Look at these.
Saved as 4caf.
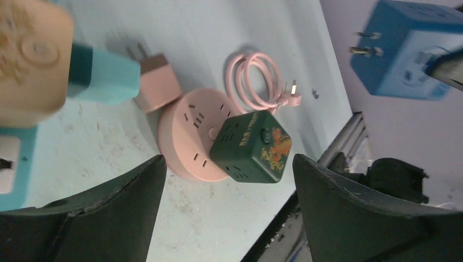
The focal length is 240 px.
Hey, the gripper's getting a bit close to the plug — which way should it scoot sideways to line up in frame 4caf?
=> left
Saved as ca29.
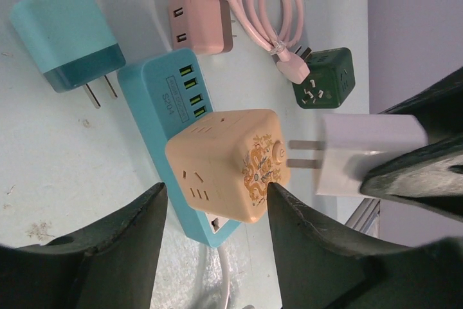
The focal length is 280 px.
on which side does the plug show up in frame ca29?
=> left
